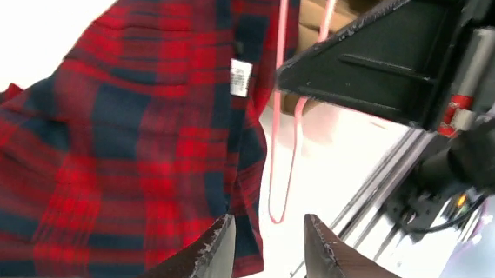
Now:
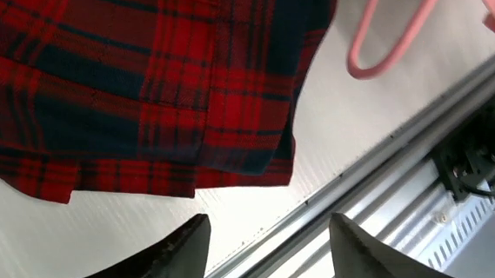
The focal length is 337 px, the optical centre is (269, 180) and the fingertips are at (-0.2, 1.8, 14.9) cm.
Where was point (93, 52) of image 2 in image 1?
[115, 230]
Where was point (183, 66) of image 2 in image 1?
[164, 225]
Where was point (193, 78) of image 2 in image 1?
[171, 231]
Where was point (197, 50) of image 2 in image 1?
[170, 215]
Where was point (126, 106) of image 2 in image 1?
[136, 255]
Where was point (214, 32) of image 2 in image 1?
[177, 203]
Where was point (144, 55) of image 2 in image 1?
[143, 223]
